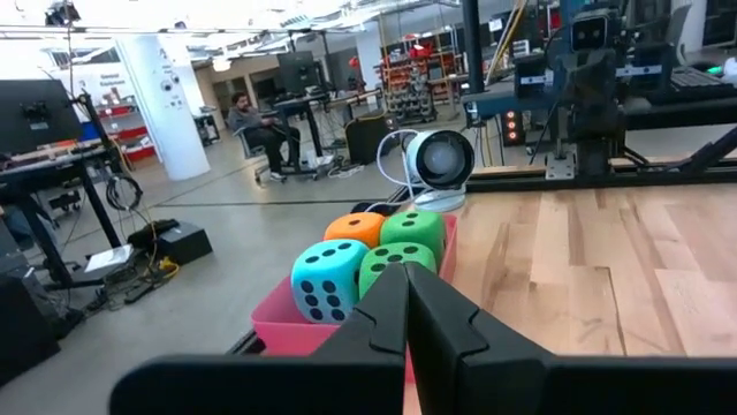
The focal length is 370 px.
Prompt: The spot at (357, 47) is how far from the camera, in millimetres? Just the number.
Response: 5652

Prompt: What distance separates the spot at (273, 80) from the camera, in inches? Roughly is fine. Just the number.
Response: 232

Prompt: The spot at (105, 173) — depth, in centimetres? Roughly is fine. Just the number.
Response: 331

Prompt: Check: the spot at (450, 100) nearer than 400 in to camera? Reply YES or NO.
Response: YES.

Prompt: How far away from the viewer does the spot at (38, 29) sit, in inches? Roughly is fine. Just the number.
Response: 181

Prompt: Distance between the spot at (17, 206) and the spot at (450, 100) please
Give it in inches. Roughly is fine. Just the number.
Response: 191

